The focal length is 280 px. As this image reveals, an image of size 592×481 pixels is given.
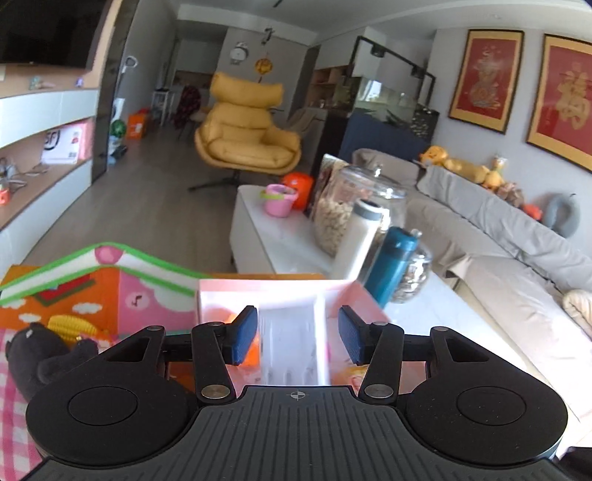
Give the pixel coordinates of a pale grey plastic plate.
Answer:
(292, 344)

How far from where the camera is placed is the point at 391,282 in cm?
49.6

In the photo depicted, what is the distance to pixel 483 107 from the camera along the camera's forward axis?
1.755 metres

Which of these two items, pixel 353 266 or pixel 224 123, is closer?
pixel 353 266

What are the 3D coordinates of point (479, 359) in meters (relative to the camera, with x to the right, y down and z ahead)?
(0.057, 0.036, 0.068)

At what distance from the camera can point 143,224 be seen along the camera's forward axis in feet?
4.617

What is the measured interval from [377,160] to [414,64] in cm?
121.8

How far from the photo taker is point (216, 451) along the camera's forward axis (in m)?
0.041

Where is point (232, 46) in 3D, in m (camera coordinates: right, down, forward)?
(-1.246, -3.869, 4.298)

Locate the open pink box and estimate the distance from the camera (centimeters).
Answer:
(274, 287), 29.0 centimeters

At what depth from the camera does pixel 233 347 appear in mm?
91

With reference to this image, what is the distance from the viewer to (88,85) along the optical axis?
4.102 ft

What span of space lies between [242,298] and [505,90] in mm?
2520

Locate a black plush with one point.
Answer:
[37,355]

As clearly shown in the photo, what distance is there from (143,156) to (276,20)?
3818 mm

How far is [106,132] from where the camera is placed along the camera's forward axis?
176.9cm

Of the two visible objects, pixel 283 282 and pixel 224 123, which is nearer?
pixel 283 282

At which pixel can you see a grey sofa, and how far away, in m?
[500, 241], 1.496 m

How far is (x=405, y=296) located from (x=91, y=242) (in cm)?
139.2

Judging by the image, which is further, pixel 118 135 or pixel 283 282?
pixel 118 135

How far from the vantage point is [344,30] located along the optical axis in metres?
3.341
